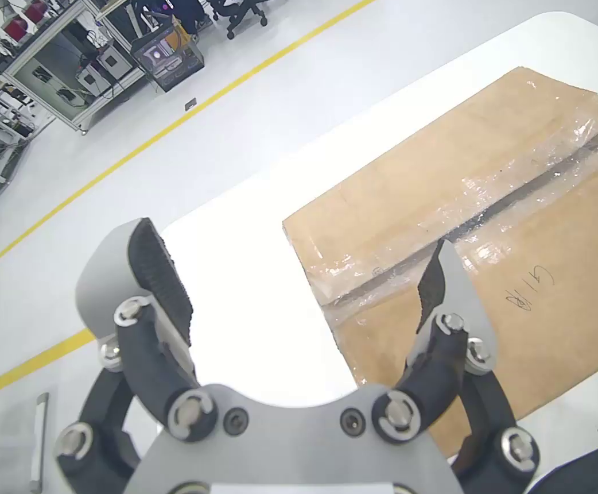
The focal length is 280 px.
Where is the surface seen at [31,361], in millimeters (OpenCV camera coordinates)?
(-1611, 696, 1576)

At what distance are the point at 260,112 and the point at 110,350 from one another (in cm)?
173.4

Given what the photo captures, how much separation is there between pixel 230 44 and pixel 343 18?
3.133 ft

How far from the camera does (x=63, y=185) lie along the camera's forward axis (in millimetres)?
2244

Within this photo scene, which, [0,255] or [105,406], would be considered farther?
[0,255]

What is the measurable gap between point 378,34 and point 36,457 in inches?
113.03

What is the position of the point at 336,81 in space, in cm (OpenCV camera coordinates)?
(20.5, -91.4, 144.6)

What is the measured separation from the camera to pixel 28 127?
3.34 m

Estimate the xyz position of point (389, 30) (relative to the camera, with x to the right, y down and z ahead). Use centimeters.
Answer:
(51.6, -122.7, 144.2)

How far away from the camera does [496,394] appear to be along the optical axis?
7.9 cm

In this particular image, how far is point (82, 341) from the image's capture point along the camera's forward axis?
146.0cm

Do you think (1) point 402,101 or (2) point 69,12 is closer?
(1) point 402,101

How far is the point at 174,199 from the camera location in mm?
1602

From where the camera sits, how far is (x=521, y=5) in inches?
45.87

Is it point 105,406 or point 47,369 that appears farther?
point 47,369

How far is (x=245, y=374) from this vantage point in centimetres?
39.4

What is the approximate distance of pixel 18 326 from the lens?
69.39 inches

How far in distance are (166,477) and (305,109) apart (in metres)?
1.62

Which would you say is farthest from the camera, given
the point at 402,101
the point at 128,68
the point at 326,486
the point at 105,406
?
the point at 128,68

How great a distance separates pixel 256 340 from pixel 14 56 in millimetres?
3493

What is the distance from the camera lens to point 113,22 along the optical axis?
2.11 m

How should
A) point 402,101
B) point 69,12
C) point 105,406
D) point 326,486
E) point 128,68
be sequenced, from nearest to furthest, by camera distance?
point 326,486, point 105,406, point 402,101, point 69,12, point 128,68

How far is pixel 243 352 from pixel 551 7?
1.94 m
